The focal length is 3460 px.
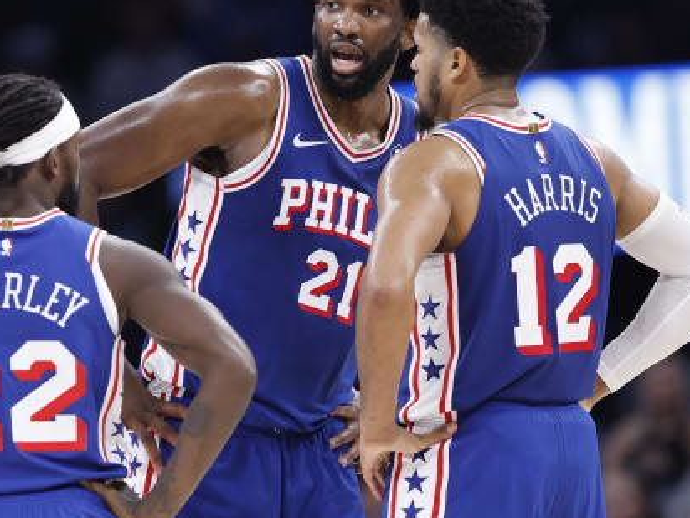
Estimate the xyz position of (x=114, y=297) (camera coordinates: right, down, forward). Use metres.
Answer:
(-0.56, 0.09, 8.36)

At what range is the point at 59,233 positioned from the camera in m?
8.39

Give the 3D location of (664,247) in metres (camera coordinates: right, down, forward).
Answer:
(0.94, -0.03, 10.22)

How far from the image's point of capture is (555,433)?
9.11 meters

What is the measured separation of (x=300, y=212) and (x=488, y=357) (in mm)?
1581

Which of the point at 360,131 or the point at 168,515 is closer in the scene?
the point at 168,515

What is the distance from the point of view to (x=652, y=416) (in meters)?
17.7

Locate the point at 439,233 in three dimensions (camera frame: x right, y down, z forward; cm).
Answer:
(24, -6, 870)

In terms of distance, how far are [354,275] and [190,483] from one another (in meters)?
2.00

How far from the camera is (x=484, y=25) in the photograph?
9305 millimetres

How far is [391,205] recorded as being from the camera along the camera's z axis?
8.72 m

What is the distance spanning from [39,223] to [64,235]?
8 cm

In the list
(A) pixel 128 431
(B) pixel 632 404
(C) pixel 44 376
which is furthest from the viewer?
(B) pixel 632 404

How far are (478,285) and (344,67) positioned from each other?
1.80 metres

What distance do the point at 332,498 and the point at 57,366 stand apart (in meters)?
2.58

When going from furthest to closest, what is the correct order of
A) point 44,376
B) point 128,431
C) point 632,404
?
point 632,404
point 128,431
point 44,376

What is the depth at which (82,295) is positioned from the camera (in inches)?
324

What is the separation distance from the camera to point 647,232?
10114 mm

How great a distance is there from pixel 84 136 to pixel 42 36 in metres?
13.0

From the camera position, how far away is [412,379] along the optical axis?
30.5ft

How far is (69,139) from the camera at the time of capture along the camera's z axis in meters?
8.73

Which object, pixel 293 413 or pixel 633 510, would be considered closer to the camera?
pixel 293 413

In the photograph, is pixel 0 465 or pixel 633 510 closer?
pixel 0 465
